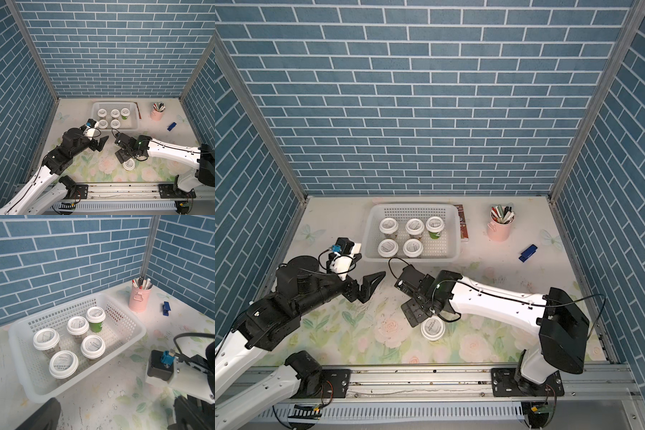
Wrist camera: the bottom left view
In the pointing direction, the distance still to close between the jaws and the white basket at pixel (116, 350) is 20.8 centimetres.
